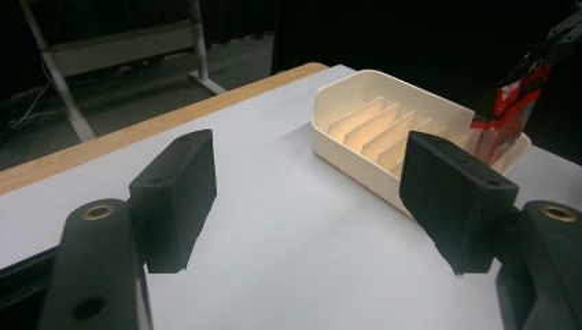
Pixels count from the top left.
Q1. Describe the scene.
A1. Two dark gripper fingers reach over a white tabletop with a wooden edge. A cream tray with divider slots sits on the table, and a shiny red and black packet is held at its right end by something dark. The background is dim, with the pale legs of another piece of furniture at the upper left.

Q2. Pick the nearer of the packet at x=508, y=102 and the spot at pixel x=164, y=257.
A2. the spot at pixel x=164, y=257

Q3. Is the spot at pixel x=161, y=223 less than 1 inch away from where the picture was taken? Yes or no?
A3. no

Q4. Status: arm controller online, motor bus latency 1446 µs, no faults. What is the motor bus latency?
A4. The motor bus latency is 1446 µs.

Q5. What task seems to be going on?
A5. A red and black packet seems to be being placed into or taken out of a slotted tray.

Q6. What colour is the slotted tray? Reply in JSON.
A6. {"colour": "cream"}

